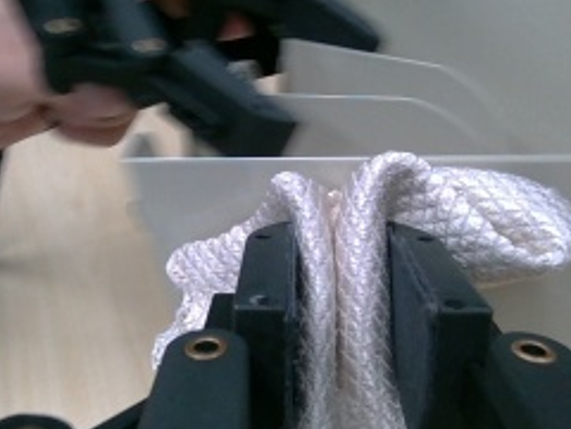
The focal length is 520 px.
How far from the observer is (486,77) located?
0.250 m

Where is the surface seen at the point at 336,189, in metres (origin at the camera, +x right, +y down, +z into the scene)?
(0.010, -0.005, 0.099)

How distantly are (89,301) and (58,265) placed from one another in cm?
4.5

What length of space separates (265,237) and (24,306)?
27.9cm

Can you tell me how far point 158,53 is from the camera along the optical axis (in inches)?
5.79

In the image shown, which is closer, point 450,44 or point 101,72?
point 101,72

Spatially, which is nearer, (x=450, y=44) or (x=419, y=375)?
(x=419, y=375)

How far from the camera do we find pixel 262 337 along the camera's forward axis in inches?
2.75

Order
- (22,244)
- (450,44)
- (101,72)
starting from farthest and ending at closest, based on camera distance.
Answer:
(22,244), (450,44), (101,72)

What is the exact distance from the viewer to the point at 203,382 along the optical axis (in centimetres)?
6.0

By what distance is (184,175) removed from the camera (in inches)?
3.77

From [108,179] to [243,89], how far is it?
303 millimetres

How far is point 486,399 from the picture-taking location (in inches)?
2.56

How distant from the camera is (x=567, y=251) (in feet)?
0.281

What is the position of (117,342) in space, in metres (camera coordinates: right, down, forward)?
(-0.095, 0.072, 0.291)

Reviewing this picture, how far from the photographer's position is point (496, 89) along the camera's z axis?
250 millimetres

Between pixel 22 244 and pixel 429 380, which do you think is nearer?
pixel 429 380

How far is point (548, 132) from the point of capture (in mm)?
250

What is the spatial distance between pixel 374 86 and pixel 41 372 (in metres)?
0.227

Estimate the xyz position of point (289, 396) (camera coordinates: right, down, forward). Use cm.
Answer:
(0.1, 2.6, 7.3)

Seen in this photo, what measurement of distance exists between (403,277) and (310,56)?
153 mm

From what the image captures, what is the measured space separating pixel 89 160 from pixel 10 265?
5.06 inches

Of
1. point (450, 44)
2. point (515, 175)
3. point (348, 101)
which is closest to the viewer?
point (515, 175)
